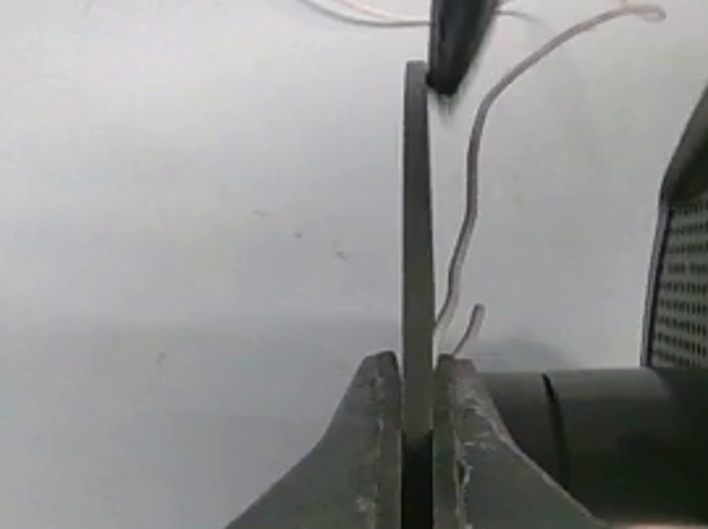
What is the depth value of the spot at [342, 58]?
0.359 metres.
Can you estimate how far the spot at [342, 58] is from the spot at [549, 121]?
0.076 metres.
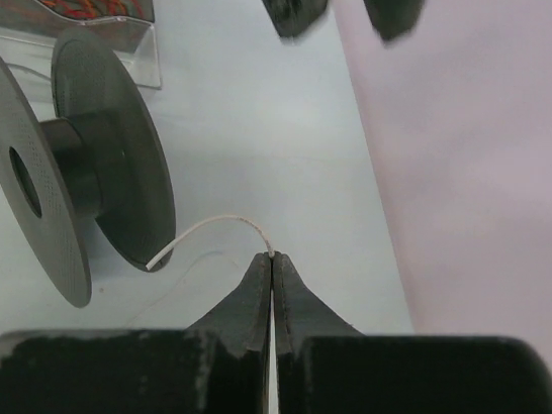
What is the depth value of the spot at [366, 237]?
0.626 metres.
Can you estimate how far the spot at [201, 31] is from the spot at [380, 255]?
0.426 metres.
